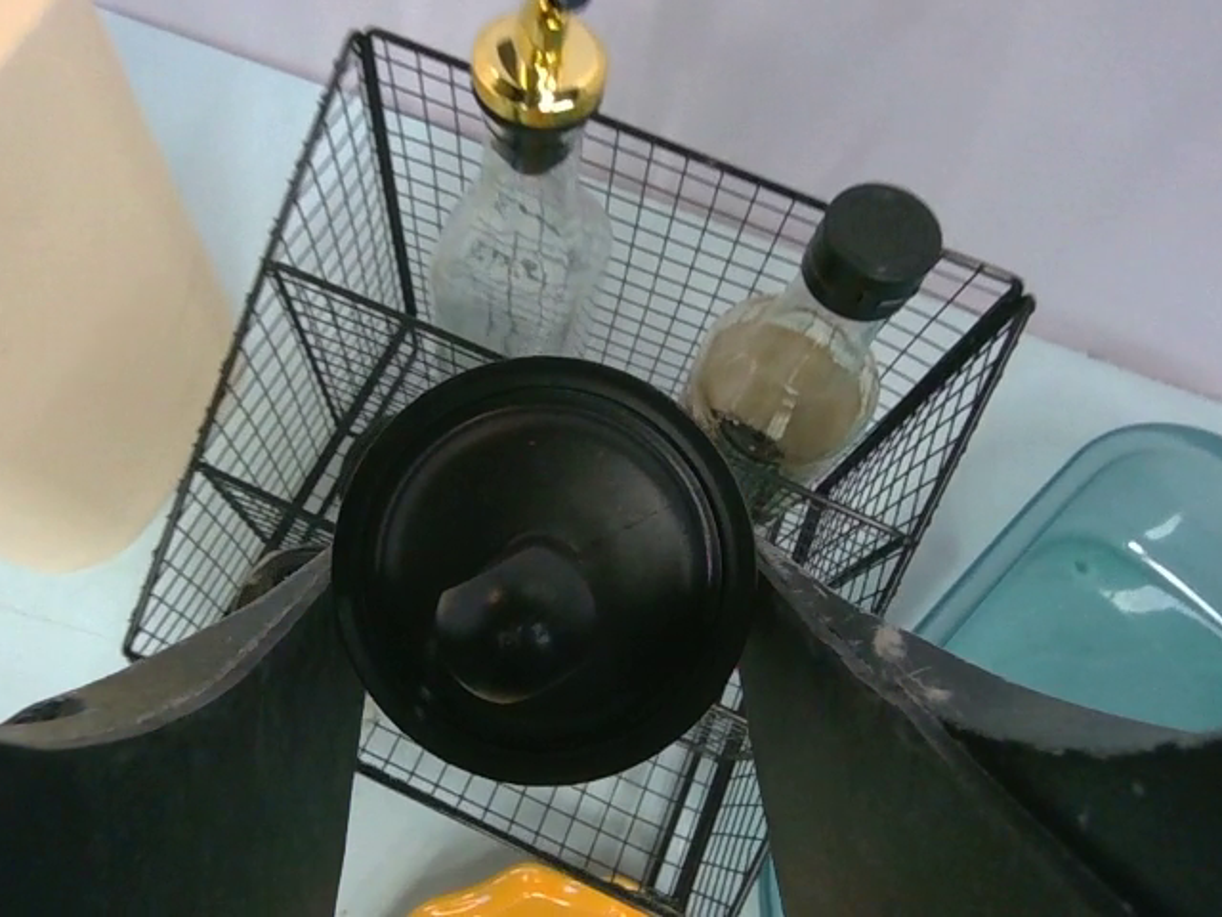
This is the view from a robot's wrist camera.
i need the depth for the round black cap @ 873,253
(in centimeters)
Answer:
About 21.3 centimeters
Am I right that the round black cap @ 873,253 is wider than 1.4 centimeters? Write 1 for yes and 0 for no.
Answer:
1
